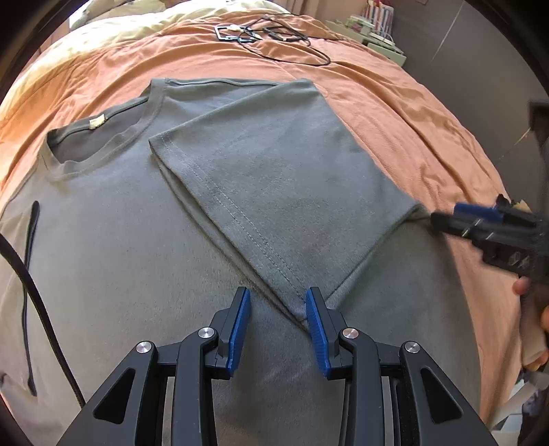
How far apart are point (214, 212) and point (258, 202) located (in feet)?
0.100

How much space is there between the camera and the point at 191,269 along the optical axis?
0.120m

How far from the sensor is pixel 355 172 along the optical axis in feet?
0.526

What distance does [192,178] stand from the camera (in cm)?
14.2

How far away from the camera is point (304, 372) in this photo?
10.3 cm

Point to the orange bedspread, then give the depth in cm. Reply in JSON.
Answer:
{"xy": [405, 113], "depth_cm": 24.1}

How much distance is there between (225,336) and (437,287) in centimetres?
16.2

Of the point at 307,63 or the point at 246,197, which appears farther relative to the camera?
the point at 307,63

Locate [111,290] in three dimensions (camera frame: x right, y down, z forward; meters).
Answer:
(-0.108, 0.036, 0.105)

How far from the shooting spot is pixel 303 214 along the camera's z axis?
140 mm

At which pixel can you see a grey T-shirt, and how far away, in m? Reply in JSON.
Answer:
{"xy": [113, 260], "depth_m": 0.113}

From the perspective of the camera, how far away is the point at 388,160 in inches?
7.41

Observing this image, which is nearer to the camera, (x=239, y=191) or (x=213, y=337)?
(x=213, y=337)

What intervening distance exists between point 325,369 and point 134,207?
15.8cm

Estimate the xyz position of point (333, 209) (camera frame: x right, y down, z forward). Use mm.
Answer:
(41, -18, 144)

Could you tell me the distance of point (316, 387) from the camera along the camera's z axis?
0.323 feet

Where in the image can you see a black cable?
[38,309]

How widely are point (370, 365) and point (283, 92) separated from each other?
0.816 ft

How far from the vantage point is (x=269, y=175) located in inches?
5.95

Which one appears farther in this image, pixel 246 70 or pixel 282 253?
pixel 246 70
